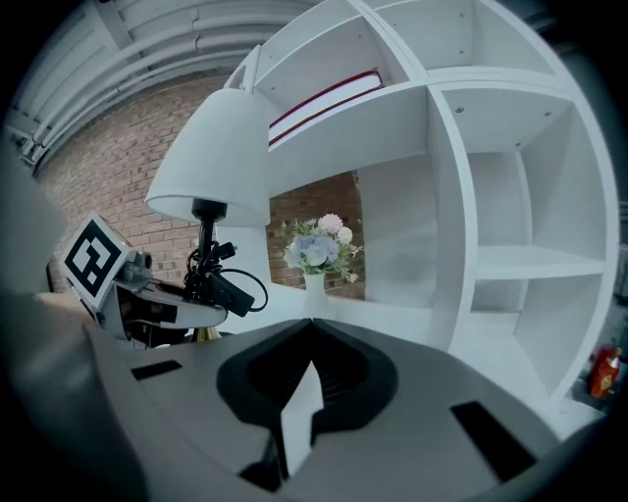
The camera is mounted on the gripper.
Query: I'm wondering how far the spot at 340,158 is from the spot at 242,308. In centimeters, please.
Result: 38.6 centimeters
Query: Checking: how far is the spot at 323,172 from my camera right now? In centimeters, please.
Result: 42.9 centimeters
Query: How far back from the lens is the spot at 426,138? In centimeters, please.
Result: 22.6 centimeters
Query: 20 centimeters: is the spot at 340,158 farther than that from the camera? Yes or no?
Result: yes
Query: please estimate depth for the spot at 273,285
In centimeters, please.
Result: 70.4 centimeters
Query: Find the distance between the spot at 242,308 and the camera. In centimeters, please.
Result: 15.1 centimeters
